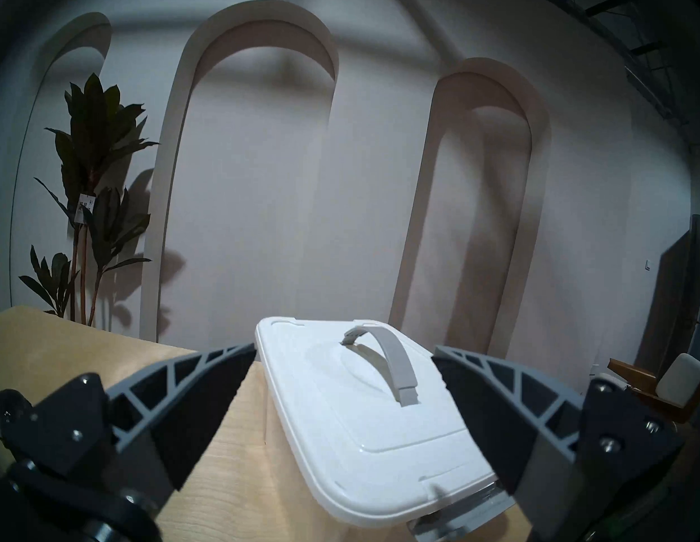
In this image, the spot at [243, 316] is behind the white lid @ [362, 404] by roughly 1305 millimeters.
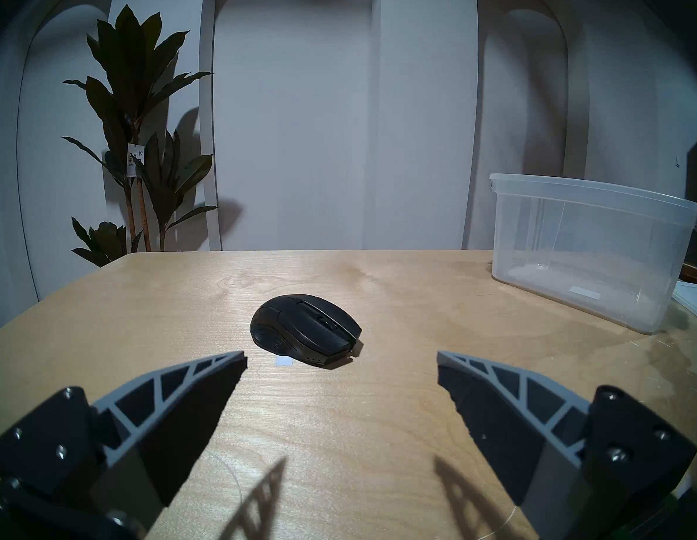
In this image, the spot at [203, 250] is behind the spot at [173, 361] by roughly 1109 millimeters.
